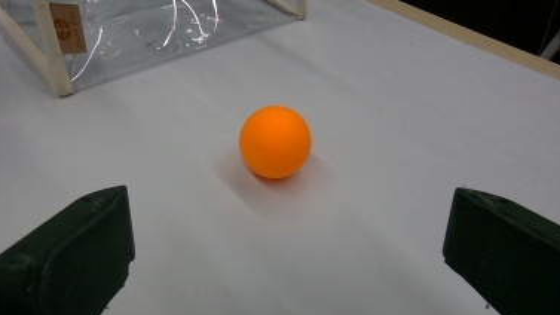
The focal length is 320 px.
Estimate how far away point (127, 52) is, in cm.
27.4
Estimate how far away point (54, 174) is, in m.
0.183
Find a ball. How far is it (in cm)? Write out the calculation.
Pixel: (277, 140)
Endpoints: (275, 106), (275, 179)
Apparent size = 179 - 106 = 73 px
Actual size ≈ 3.9 cm
Distance from the camera = focal length × actual size / apparent size = 320 × 3.9 / 73 = 17.1 cm
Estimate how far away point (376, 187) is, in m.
0.192
